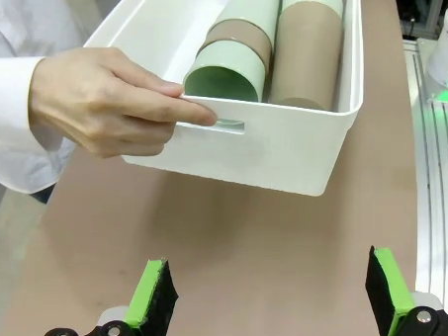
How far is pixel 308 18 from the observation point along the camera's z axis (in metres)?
0.360

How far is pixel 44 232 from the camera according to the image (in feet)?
1.811

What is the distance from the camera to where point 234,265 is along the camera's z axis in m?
0.485

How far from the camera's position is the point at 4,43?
48.0 centimetres

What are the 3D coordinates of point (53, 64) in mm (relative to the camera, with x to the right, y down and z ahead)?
(-137, -83, 255)

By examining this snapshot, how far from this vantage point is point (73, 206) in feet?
1.876

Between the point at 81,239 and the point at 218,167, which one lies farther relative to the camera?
the point at 81,239

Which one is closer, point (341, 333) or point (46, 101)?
point (46, 101)

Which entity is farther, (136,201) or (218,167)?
(136,201)

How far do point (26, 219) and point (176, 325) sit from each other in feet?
4.992

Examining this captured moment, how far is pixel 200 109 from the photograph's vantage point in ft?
0.841

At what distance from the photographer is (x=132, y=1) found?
35.9 cm

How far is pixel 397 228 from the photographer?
1.562 feet

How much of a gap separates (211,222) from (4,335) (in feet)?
1.289

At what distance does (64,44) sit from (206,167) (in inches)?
17.66

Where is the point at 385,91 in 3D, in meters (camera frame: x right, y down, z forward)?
(0.306, -0.146, 0.619)

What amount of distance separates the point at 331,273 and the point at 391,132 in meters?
0.274
